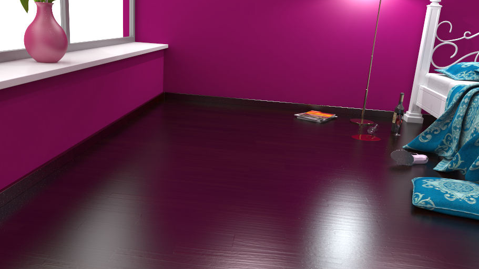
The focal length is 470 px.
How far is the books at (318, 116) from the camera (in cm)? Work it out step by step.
Opposite edges: (294, 115), (336, 117)
Physical size ≈ 36.3 cm
Size in the image = √((336 - 294)² + (117 - 115)²) = 42 px
Distance from the camera = focal length · physical size / size in the image = 470 · 36.3 / 42 = 406.2 cm
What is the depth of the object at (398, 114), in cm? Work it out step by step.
Opposite edges: (404, 93), (392, 133)
Physical size ≈ 33.0 cm
Size in the image = √((404 - 392)² + (133 - 93)²) = 42 px
Distance from the camera = focal length · physical size / size in the image = 470 · 33.0 / 42 = 369.3 cm
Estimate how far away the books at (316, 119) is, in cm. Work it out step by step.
Opposite edges: (296, 117), (336, 117)
Physical size ≈ 34.6 cm
Size in the image = 336 - 296 = 40 px
Distance from the camera = focal length · physical size / size in the image = 470 · 34.6 / 40 = 406.6 cm
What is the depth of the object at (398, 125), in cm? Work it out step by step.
Opposite edges: (399, 114), (397, 135)
Physical size ≈ 16.3 cm
Size in the image = √((399 - 397)² + (135 - 114)²) = 21 px
Distance from the camera = focal length · physical size / size in the image = 470 · 16.3 / 21 = 364.8 cm
